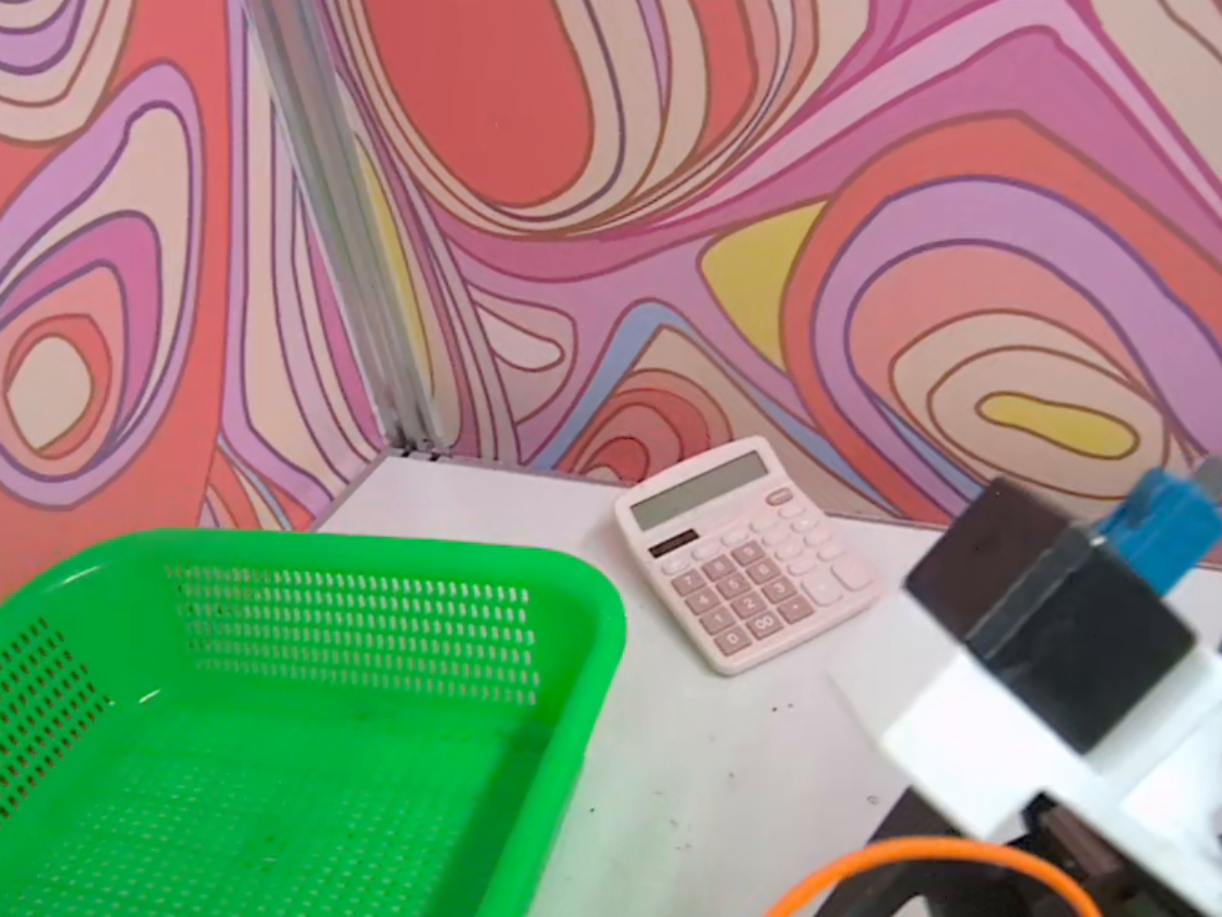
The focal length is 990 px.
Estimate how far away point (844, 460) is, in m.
0.719
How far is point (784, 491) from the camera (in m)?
0.651
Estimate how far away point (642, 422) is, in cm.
78.0
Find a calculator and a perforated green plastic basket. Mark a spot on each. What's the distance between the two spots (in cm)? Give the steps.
Calculator: pixel (753, 568), depth ≈ 61.1 cm
Perforated green plastic basket: pixel (212, 796), depth ≈ 56.6 cm
Gap across the image ≈ 33.9 cm
Depth gap = 61.1 - 56.6 = 4.5 cm
Total distance = √(gap across the image² + depth gap²) = √(33.9² + 4.5²) = 34.2 cm
